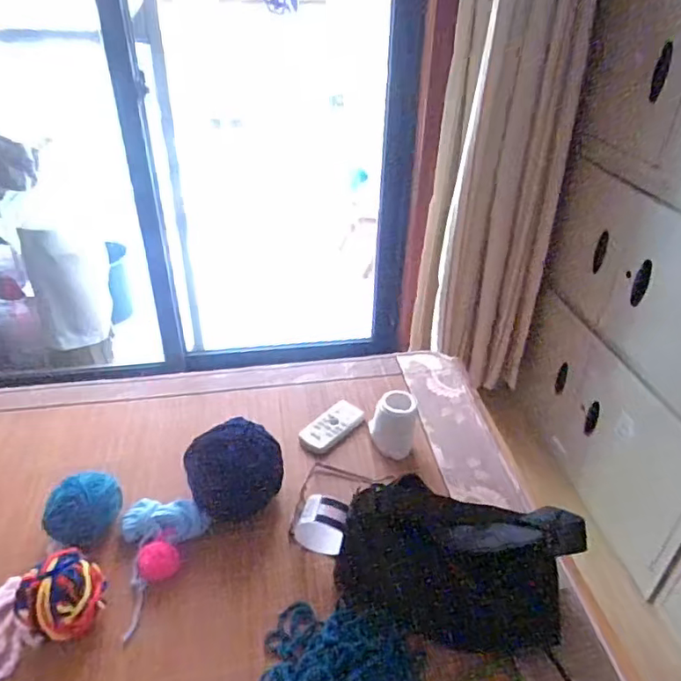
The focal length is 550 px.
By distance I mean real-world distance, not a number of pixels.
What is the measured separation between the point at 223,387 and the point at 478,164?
792 millimetres

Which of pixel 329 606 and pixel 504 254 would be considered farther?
pixel 504 254

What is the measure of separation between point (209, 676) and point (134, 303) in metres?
1.922

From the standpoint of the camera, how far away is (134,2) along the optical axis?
50.43 inches

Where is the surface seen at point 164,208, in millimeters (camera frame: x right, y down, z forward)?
(-496, -372, 1541)

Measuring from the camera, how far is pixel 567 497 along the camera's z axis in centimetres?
144.7

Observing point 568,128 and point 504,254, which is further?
point 504,254

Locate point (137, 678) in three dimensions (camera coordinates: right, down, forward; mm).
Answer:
(-235, 392, 635)

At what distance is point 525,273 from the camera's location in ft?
4.592

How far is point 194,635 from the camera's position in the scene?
26.50 inches

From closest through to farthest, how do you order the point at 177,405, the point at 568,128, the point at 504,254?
the point at 177,405 → the point at 568,128 → the point at 504,254

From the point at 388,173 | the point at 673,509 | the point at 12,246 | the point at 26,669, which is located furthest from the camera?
the point at 12,246

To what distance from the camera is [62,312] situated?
6.023ft

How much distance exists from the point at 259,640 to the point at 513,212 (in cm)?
108.3

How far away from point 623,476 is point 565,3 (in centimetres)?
101.6

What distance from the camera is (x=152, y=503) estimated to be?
78.4 centimetres

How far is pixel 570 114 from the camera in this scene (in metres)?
1.215

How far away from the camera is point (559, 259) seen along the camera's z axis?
4.555 ft

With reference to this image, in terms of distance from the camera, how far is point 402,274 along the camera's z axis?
1601 millimetres

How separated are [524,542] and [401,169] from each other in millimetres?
1104

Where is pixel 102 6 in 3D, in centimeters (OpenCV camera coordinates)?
(-55.3, -77.6, 127.5)

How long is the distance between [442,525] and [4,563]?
0.604m

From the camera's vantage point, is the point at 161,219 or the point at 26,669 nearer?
the point at 26,669
